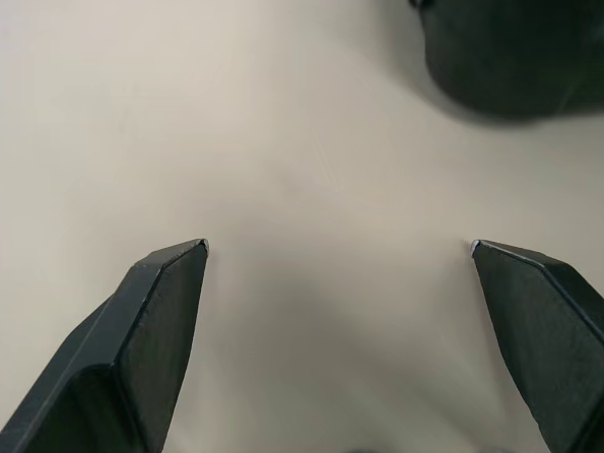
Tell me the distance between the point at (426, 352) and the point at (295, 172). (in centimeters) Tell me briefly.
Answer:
Just about 6.1 centimeters.
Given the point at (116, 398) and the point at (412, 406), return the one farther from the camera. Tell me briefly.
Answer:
Farther: the point at (412, 406)
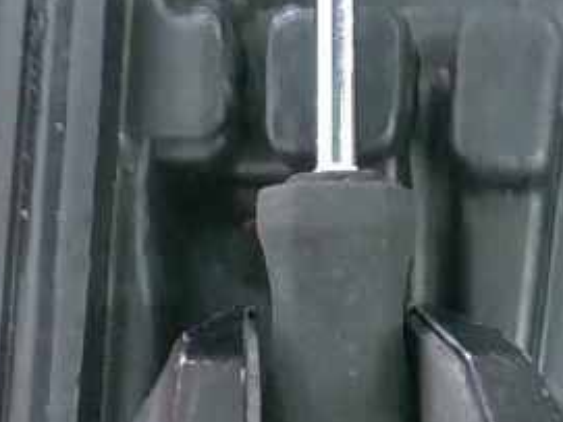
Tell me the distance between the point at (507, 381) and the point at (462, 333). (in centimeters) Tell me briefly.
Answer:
Just about 0.8 centimeters.
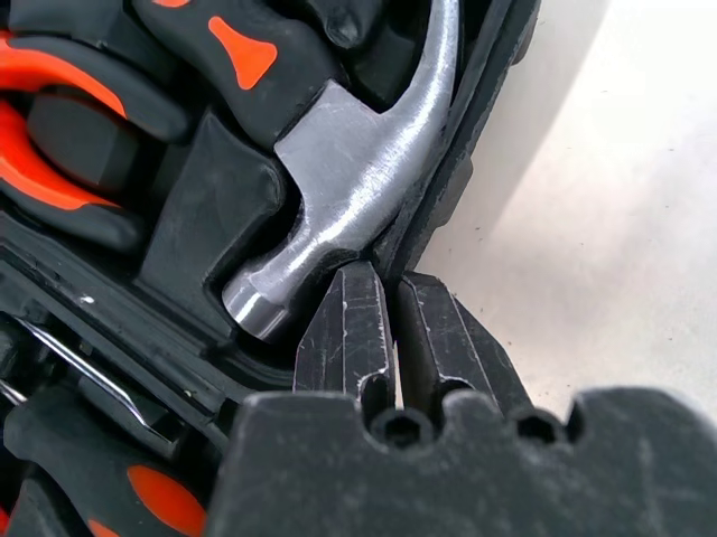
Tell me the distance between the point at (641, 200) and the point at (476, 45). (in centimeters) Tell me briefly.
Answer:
Just about 5.8 centimeters.
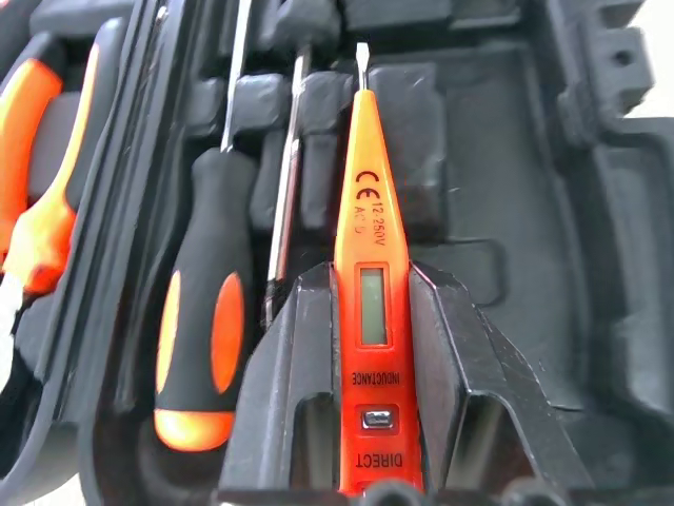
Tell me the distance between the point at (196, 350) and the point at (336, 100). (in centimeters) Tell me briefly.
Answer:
Just about 8.1 centimeters.
